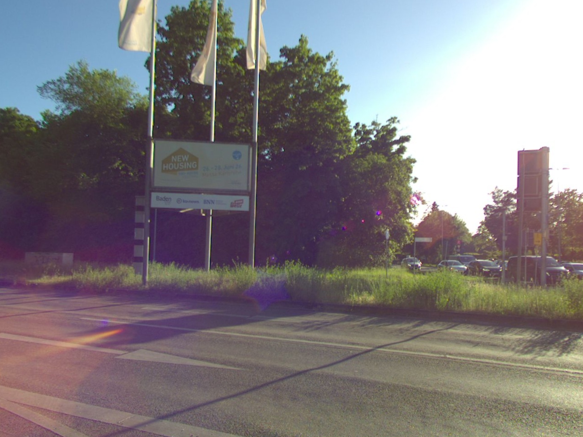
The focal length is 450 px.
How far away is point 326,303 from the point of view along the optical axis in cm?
1051

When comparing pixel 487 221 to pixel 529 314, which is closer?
pixel 529 314

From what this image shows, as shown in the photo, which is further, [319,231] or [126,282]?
[319,231]

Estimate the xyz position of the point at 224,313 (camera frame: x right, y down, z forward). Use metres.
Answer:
(-1.45, 2.00, 9.78)

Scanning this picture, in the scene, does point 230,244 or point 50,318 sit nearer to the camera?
point 50,318

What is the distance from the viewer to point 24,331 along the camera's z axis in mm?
8011

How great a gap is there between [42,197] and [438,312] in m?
38.2

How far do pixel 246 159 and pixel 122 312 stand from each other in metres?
6.23

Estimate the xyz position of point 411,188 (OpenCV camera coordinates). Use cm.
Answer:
(955, -235, 3610)

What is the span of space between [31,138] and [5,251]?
42.9 feet

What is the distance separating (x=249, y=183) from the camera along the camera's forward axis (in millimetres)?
14576

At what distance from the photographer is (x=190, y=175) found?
559 inches

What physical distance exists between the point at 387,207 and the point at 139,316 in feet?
90.6

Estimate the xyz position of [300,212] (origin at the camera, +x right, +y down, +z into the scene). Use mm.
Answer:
(631, -438, 32883)

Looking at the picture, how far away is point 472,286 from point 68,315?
9173mm

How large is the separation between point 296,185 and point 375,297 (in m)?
22.4

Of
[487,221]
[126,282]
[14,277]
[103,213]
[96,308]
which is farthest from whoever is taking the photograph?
[487,221]

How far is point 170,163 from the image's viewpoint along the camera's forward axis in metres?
14.2

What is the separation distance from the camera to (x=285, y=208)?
32289mm

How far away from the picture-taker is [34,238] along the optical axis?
3902 cm

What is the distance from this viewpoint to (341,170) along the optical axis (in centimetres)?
3335

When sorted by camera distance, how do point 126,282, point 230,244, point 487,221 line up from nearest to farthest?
point 126,282
point 230,244
point 487,221

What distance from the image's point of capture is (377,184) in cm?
3408
